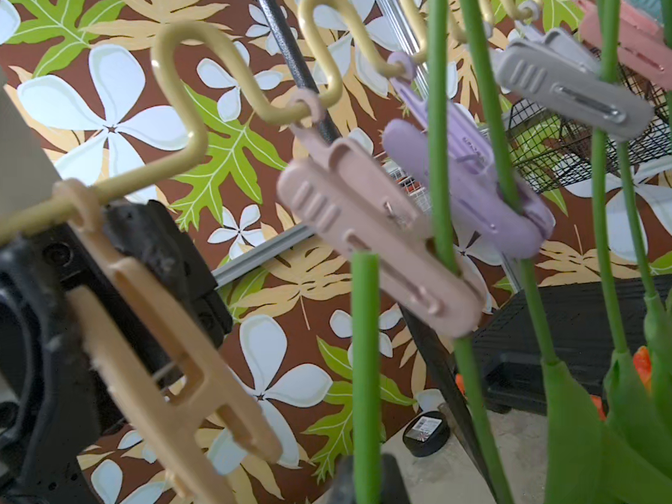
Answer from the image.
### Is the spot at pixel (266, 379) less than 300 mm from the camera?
No.

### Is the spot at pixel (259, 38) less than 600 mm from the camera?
No.

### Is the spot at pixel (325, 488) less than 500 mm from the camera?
No.

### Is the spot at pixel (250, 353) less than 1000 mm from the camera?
Yes.

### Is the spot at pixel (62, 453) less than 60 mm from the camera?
No.

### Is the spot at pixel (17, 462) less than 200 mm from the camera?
Yes.

